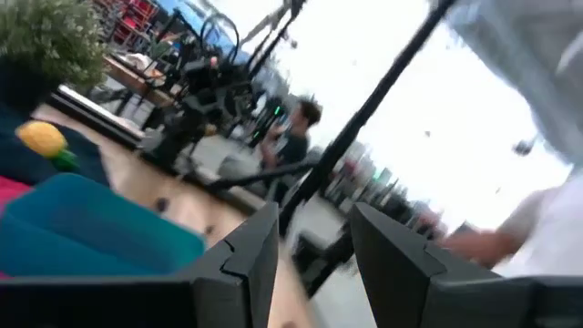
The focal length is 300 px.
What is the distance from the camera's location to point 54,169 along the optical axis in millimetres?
420

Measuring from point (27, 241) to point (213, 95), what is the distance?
1.443ft

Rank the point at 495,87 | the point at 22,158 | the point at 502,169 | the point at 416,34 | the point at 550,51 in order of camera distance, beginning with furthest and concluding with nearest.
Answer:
the point at 502,169
the point at 495,87
the point at 550,51
the point at 416,34
the point at 22,158

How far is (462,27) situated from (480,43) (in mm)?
229

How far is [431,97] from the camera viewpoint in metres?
3.922

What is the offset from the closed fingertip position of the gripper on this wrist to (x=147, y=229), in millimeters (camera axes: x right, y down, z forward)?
(-199, 62, 271)

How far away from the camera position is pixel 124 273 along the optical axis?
264 millimetres

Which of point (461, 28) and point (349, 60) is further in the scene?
point (349, 60)

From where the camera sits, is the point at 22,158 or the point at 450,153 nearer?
the point at 22,158

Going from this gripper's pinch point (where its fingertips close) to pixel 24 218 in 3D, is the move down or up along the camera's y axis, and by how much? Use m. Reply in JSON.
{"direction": "down", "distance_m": 0.030}

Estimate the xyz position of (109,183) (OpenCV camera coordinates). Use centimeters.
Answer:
(-31.7, 2.9, 50.7)

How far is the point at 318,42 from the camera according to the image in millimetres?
3927

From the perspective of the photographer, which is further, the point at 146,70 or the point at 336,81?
the point at 336,81

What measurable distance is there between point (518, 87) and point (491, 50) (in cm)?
45.5

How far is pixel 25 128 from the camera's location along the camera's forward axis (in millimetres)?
418

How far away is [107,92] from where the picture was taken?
6.570 ft

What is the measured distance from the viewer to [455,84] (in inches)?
146.17

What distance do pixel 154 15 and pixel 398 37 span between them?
11.325 ft

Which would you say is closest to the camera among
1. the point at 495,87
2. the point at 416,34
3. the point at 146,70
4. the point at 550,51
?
the point at 416,34

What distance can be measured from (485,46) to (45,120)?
3.204 metres

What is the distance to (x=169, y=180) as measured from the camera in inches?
26.91

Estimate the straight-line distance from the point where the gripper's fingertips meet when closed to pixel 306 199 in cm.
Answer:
73.4

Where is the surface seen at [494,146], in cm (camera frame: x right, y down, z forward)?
(267.7, -27.2, 389.7)

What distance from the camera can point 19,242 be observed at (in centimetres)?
23.9

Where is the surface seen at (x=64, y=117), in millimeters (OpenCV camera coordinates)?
(-489, -106, 624)

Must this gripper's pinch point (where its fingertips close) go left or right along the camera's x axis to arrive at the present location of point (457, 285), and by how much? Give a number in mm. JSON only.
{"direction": "right", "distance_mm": 18}

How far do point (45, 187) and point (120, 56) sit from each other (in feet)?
5.578
